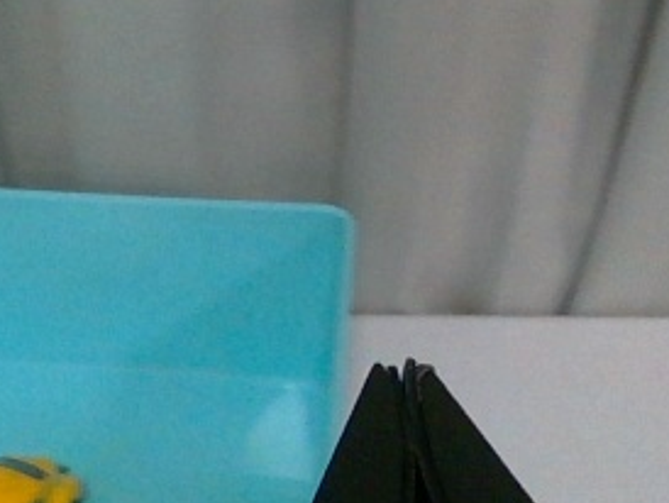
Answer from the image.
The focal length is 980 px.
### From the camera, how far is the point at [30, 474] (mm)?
Estimated at 393mm.

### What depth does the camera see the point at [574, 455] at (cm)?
Looks like 46.2cm.

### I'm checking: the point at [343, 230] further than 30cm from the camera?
Yes.

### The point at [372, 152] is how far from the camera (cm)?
The camera is 45.1cm from the point at [372, 152].

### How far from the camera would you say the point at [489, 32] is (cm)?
Approximately 41.6cm.

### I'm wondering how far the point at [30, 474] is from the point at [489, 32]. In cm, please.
Around 26.3cm, point to point.

